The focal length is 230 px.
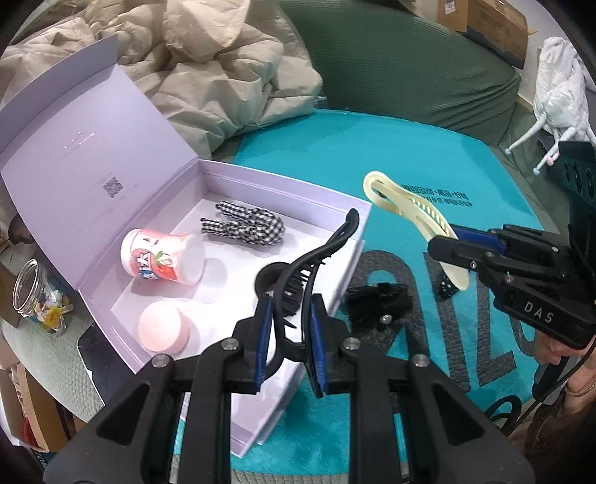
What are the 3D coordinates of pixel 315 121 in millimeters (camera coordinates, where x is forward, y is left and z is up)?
(453, -53, 258)

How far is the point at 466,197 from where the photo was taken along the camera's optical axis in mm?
309

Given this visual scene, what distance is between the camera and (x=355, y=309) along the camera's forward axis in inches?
7.75

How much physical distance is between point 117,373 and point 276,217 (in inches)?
9.39

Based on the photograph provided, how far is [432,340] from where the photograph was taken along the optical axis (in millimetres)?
180

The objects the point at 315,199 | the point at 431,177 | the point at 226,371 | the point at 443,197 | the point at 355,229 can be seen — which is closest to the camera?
the point at 226,371

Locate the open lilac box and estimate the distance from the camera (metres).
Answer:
[316, 200], 0.228 metres

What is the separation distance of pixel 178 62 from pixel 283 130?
25.3 cm

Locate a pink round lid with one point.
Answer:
[164,331]

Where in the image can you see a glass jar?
(34, 294)

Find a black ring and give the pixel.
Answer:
(268,276)

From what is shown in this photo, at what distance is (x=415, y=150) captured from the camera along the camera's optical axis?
1.282 ft

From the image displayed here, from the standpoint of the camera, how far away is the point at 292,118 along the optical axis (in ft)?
1.515

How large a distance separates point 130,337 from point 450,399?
0.841 feet

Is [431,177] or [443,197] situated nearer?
[443,197]

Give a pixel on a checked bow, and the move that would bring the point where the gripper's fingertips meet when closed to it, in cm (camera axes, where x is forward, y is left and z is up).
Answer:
[246,225], offset (10.8, 4.7, 4.9)

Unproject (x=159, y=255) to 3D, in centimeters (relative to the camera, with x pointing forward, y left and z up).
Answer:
(18.7, 12.2, -1.5)

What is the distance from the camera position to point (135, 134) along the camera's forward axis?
21.1 centimetres

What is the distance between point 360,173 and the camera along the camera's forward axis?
334 millimetres

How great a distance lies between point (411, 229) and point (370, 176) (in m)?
0.164

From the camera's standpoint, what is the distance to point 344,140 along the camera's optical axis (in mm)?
399

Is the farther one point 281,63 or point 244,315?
point 281,63

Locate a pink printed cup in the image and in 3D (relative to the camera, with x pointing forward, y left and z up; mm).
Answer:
(160, 257), at (187, 120, -17)
